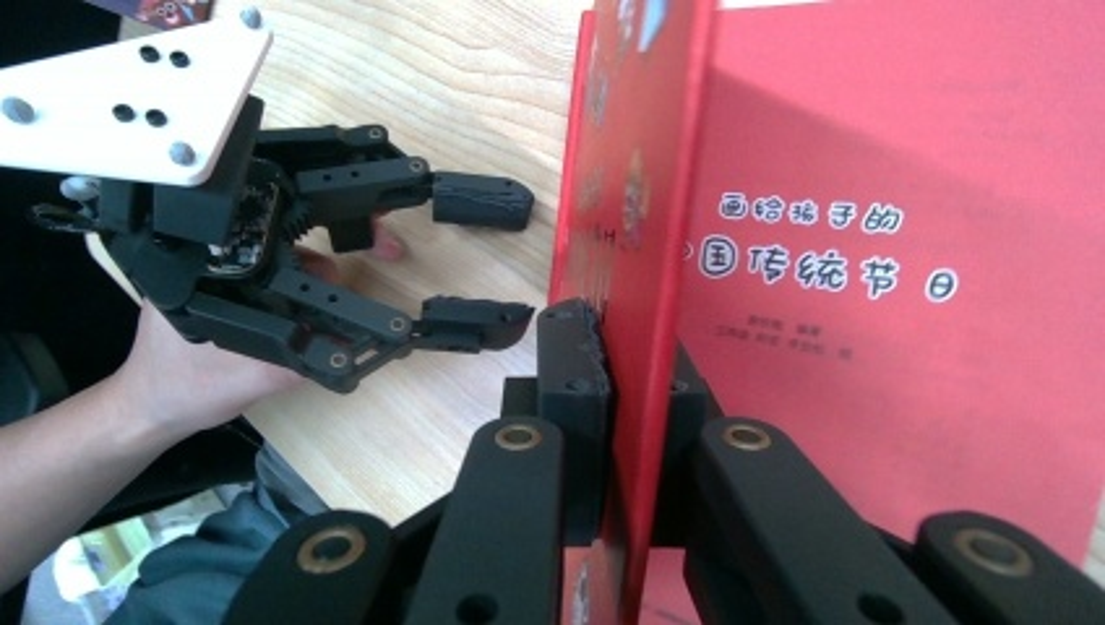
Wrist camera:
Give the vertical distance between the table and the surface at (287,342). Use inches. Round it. 4 inches.
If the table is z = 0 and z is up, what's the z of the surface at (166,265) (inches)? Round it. 5 inches.
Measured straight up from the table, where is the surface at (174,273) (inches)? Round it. 5 inches.
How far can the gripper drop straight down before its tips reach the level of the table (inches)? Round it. 4 inches.
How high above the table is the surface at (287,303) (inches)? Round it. 3 inches.
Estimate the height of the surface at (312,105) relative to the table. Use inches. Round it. 0 inches.
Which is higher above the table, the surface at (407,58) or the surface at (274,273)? The surface at (274,273).
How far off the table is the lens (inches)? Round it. 8 inches.
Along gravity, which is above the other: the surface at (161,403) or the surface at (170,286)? The surface at (170,286).
